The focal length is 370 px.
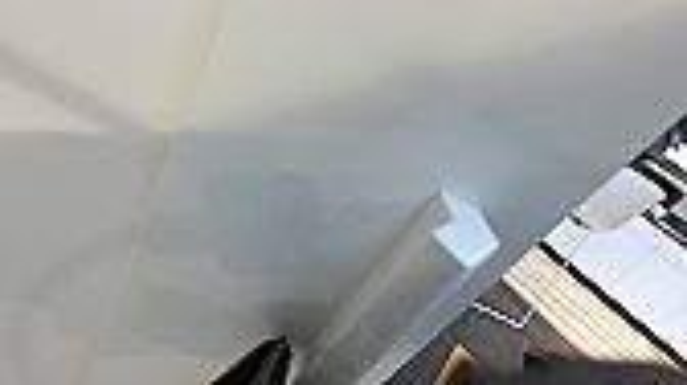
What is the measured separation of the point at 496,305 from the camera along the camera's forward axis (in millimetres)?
2363

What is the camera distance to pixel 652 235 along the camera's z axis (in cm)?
368.1

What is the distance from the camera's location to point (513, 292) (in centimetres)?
262.2

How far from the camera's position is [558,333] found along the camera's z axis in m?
2.509

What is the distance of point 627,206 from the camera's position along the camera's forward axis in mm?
1864

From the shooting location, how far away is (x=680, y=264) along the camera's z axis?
3.557m
